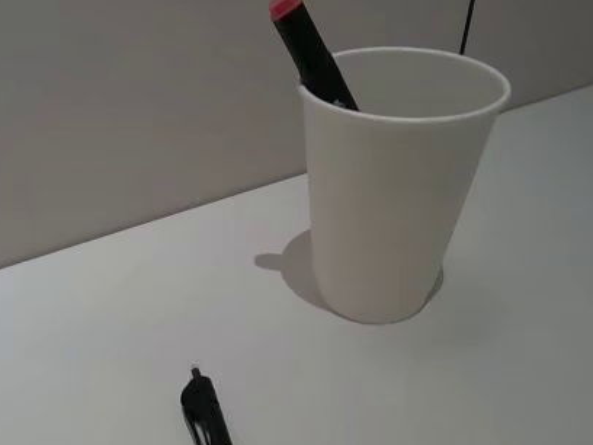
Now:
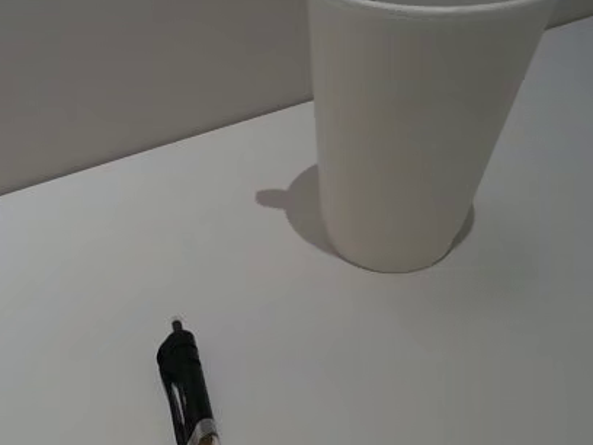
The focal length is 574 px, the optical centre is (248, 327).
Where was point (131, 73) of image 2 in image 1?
[144, 156]
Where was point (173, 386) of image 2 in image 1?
[196, 423]
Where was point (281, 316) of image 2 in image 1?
[284, 362]
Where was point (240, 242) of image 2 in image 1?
[244, 299]
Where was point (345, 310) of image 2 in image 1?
[339, 356]
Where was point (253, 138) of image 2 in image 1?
[249, 209]
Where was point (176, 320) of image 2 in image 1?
[195, 368]
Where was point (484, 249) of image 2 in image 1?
[453, 302]
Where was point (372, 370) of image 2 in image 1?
[365, 406]
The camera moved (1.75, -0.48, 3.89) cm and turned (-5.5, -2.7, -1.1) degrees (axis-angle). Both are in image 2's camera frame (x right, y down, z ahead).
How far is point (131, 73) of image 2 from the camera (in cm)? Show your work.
Same point in image 1: (144, 156)
Lens distortion: small
Corrected for the turn = (144, 156) rotated by (5.5, 2.7, 1.1) degrees = (173, 94)
Disparity in x = 173 - 131 = 42 px
Pixels from centre = 173 - 248 = -75 px
Depth = (focal length * move right - pixels from centre * move ahead) / disparity = (574 * 1.75 - (-75) * 3.89) / 42 = (1004.5 - (-291.75)) / 42 = 1296.25 / 42 = 30.9 cm
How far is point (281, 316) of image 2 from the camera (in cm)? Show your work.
Same point in image 1: (284, 362)
Lens distortion: small
Corrected for the turn = (284, 362) rotated by (5.5, 2.7, 1.1) degrees = (311, 308)
Disparity in x = 311 - 281 = 30 px
Pixels from centre = 311 - 248 = 63 px
Depth = (focal length * move right - pixels from centre * move ahead) / disparity = (574 * 1.75 - 63 * 3.89) / 30 = (1004.5 - 245.07) / 30 = 759.43 / 30 = 25.3 cm
